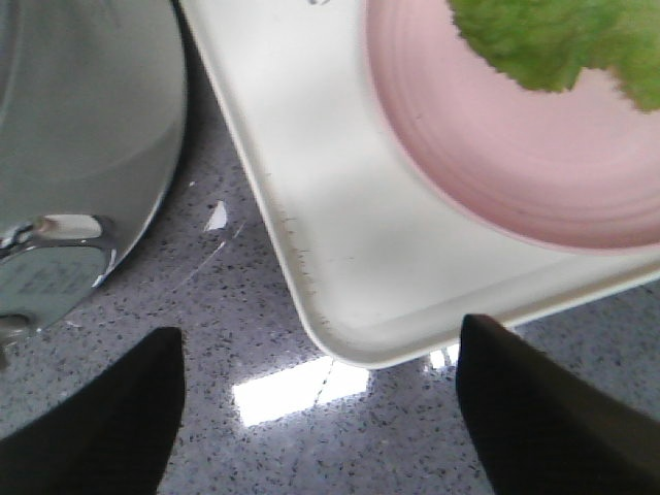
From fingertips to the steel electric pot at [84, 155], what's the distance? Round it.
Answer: I estimate 12cm.
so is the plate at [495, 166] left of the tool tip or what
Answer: No
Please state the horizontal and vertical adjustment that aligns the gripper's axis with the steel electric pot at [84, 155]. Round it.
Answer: Move 8cm to the left and 3cm up.
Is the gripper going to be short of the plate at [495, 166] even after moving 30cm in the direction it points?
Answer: No
